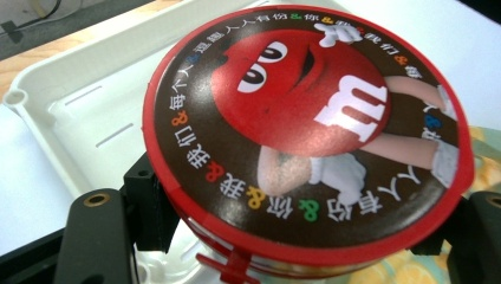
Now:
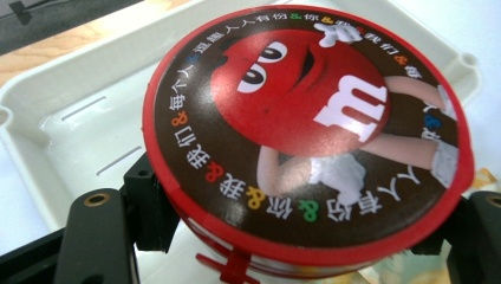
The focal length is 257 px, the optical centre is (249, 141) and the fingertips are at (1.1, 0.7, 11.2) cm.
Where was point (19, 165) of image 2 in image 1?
[38, 135]
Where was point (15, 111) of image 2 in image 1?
[29, 94]
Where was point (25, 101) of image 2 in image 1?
[35, 87]
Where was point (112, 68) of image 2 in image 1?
[107, 61]
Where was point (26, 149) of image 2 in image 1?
[39, 125]
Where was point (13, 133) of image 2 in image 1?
[28, 110]
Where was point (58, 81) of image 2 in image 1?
[62, 72]
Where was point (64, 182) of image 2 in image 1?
[69, 153]
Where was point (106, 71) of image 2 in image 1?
[102, 64]
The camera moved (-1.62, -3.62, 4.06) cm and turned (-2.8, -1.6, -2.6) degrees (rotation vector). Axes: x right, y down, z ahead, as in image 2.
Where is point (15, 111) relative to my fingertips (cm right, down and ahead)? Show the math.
Same point in image 1: (29, 94)
Lens distortion: small
Corrected for the turn = (29, 94) rotated by (2.8, 1.6, 2.6) degrees = (41, 72)
Shift in y = 72 − 111 = -39 px
Pixels from centre = 72 − 141 = -69 px
Depth = (focal length × move down − pixels from centre × move ahead) ÷ shift = (257 × (-3.62) − (-69) × 4.06) ÷ (-39) = (-930.34 − (-280.14)) ÷ (-39) = -650.2 ÷ (-39) = 16.7 cm
Right of the camera = (x − centre x) × depth ÷ focal length = (15 − 249) × 16.7 ÷ 257 = -15.2 cm
Down from the camera = (y − centre y) × depth ÷ focal length = (111 − 141) × 16.7 ÷ 257 = -1.9 cm
From the fingertips = (right, down, depth) − fingertips = (-15.2, -1.9, 16.7) − (1.1, 0.7, 11.2) = (-16.3, -2.6, 5.5) cm
Between the fingers? no
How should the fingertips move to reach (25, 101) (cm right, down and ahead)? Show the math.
Same point in image 1: (35, 87)
Lens distortion: small
Corrected for the turn = (35, 87) rotated by (2.8, 1.6, 2.6) degrees = (47, 66)
Shift in y = 66 − 101 = -35 px
Pixels from centre = 66 − 141 = -75 px
Depth = (focal length × move down − pixels from centre × move ahead) ÷ shift = (257 × (-3.62) − (-75) × 4.06) ÷ (-35) = (-930.34 − (-304.5)) ÷ (-35) = -625.84 ÷ (-35) = 17.9 cm
Right of the camera ≈ -15.8 cm
Down from the camera ≈ -2.8 cm
From the fingertips = (right, down, depth) − fingertips = (-15.8, -2.8, 17.9) − (1.1, 0.7, 11.2) = (-16.9, -3.5, 6.7) cm
Between the fingers? no
